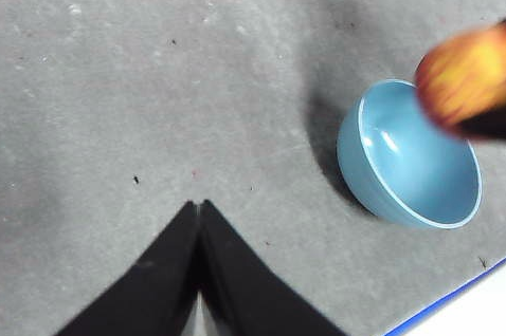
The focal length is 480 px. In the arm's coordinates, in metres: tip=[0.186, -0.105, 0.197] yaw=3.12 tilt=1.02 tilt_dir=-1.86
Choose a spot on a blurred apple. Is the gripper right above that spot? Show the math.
Blurred apple: pixel (474, 73)
Spot straight below the gripper: (68, 331)
Error right in the picture ≈ 0.181 m
Error up in the picture ≈ 0.121 m
Picture right, in the arm's axes = (cos(yaw), sin(yaw)) = (cos(3.12), sin(3.12)) = (-1.000, 0.022)
Picture up, in the arm's axes = (-sin(yaw), cos(yaw)) = (-0.022, -1.000)
Move = error right * picture right + error up * picture up = 0.181 * (-1.000, 0.022) + 0.121 * (-0.022, -1.000) = (-0.184, -0.117) m
New position = tip + move = (0.186, -0.105) + (-0.184, -0.117) = (0.002, -0.222) m
Length of the move = sqrt((-0.184)^2 + (-0.117)^2) = 0.218 m
Lined up (within 0.02 m)? 0.218 >= 0.02, so no
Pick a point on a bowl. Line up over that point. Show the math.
Bowl: pixel (410, 166)
Spot straight below the gripper: (68, 331)
Error right in the picture ≈ 0.275 m
Error up in the picture ≈ 0.147 m
Picture right, in the arm's axes = (cos(yaw), sin(yaw)) = (cos(3.12), sin(3.12)) = (-1.000, 0.022)
Picture up, in the arm's axes = (-sin(yaw), cos(yaw)) = (-0.022, -1.000)
Move = error right * picture right + error up * picture up = 0.275 * (-1.000, 0.022) + 0.147 * (-0.022, -1.000) = (-0.278, -0.141) m
New position = tip + move = (0.186, -0.105) + (-0.278, -0.141) = (-0.092, -0.246) m
Length of the move = sqrt((-0.278)^2 + (-0.141)^2) = 0.312 m
Lined up before the move (within 0.02 m)? 0.312 >= 0.02, so no
